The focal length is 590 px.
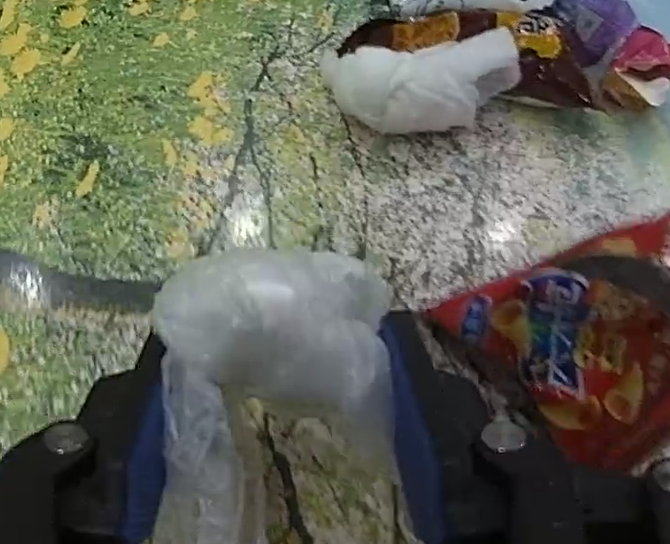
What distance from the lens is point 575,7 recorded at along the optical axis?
22.9 centimetres

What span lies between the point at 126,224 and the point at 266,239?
1.69 inches

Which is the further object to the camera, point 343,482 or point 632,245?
point 343,482

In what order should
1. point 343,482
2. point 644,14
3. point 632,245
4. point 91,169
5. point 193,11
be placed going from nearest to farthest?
1. point 632,245
2. point 343,482
3. point 91,169
4. point 193,11
5. point 644,14

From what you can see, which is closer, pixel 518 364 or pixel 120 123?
pixel 518 364

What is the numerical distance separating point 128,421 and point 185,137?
0.427ft

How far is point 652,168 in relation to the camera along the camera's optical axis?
0.779ft

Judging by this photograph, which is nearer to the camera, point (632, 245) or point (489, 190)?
point (632, 245)

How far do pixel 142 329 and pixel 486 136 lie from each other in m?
0.15

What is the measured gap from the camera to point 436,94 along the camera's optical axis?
7.63 inches

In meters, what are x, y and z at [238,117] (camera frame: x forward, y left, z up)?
(0.202, 0.034, 0.054)

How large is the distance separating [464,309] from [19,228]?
13.1 cm

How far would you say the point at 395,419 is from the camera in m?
0.10

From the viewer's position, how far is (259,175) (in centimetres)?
19.0

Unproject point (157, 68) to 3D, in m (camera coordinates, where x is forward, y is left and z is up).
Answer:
(0.207, 0.067, 0.076)

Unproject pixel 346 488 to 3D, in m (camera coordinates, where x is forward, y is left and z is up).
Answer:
(0.145, -0.004, -0.056)

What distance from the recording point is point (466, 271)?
0.616 feet

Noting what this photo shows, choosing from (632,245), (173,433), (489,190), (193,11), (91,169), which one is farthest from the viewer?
(193,11)

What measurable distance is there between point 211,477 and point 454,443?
0.141 ft

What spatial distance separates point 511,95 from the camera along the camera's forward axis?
0.23m

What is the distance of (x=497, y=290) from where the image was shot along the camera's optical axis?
0.15 metres

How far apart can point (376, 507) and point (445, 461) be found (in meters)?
0.07

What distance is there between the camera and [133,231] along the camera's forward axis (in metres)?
0.17
